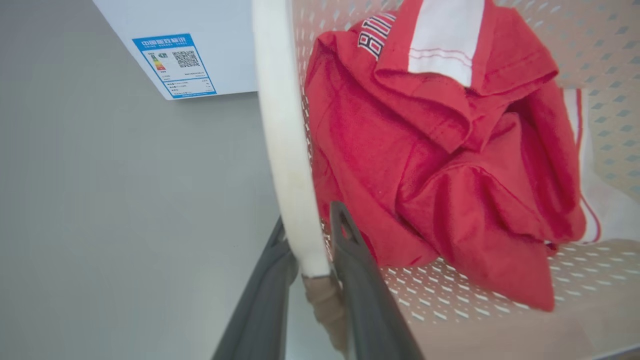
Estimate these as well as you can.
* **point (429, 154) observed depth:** 0.151 metres
